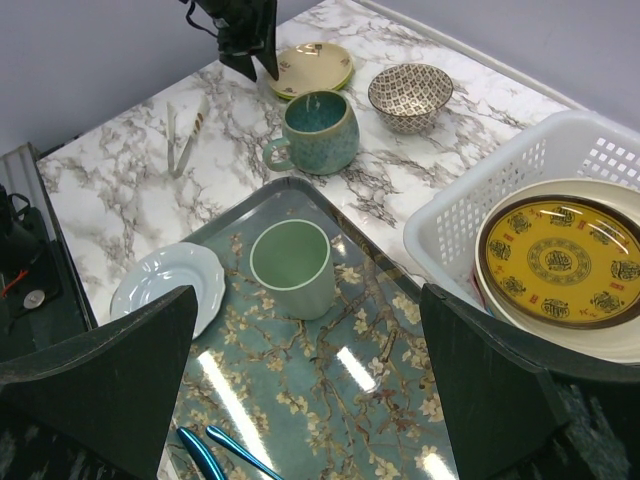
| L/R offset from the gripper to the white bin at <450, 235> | 5.7 in right. |
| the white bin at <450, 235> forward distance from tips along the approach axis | 7.6 in. |
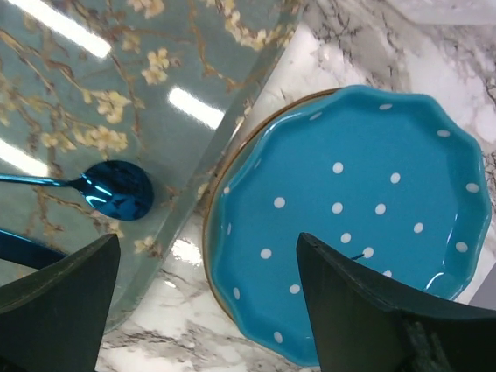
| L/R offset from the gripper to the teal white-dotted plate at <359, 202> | 4.0 in right. |
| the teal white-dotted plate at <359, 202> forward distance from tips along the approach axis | 2.6 in. |
